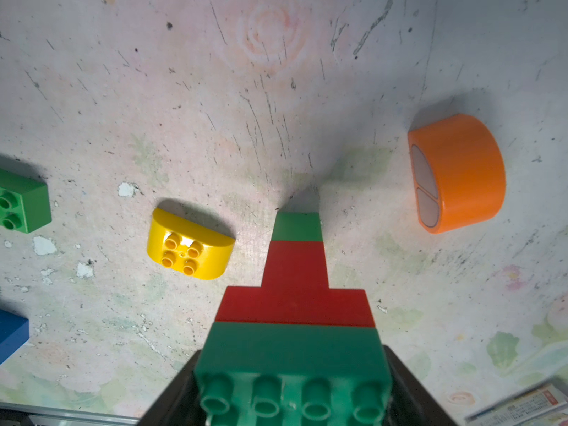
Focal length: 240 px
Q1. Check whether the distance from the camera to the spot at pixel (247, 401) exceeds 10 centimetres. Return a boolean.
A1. False

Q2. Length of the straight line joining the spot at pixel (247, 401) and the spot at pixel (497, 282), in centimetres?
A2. Estimated: 21.5 centimetres.

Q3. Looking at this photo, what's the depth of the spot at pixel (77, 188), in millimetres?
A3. Depth: 172 millimetres.

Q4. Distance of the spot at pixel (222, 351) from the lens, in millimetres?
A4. Its depth is about 73 millimetres.

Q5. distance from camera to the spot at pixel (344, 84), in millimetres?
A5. The spot at pixel (344, 84) sits about 138 millimetres away.

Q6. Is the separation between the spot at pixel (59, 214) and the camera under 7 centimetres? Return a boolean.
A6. False

